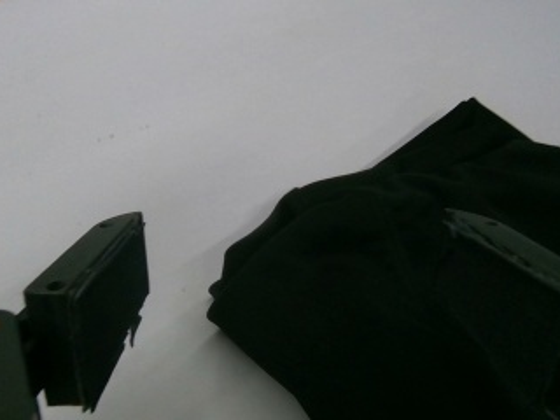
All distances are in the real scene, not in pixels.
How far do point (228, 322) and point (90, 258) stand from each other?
0.168 feet

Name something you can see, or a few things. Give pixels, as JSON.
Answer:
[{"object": "cloth", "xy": [405, 228]}]

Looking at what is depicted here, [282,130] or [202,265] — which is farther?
[282,130]

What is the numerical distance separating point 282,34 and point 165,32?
8.0 cm

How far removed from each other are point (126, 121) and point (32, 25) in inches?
4.87

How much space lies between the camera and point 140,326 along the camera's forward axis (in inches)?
4.97

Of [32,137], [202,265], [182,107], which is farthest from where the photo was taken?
[182,107]

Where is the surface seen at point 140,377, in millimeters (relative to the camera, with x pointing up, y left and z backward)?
(-53, 44, -116)

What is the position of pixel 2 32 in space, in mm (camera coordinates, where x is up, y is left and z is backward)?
(113, 177, -227)

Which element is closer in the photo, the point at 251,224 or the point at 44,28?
the point at 251,224

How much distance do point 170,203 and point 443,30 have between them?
252 mm

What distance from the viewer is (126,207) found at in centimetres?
15.6

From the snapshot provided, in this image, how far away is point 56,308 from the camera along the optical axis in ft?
0.197

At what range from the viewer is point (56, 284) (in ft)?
0.208

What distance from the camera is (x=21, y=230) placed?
142mm

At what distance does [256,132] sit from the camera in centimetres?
19.6

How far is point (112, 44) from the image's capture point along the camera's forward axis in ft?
0.764

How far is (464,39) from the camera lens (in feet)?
0.947
